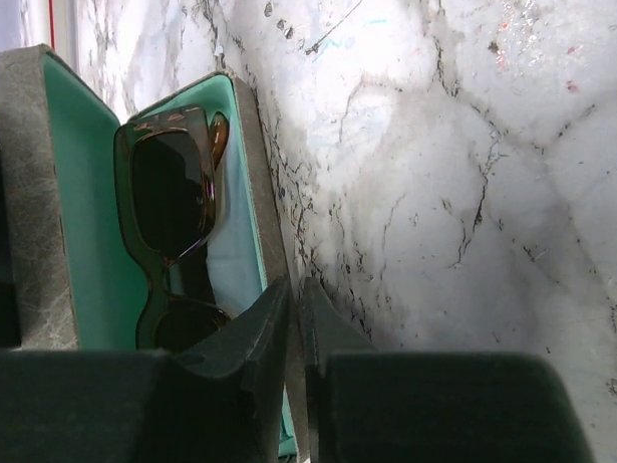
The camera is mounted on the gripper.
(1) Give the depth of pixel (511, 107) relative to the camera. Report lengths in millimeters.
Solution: 103mm.
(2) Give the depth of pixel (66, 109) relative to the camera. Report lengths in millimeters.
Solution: 131mm.
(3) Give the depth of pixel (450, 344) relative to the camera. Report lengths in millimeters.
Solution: 116mm.
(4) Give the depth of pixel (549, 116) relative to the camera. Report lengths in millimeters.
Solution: 97mm.
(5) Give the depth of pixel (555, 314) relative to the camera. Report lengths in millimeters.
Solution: 97mm.
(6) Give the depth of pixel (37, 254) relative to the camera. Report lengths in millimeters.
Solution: 118mm.
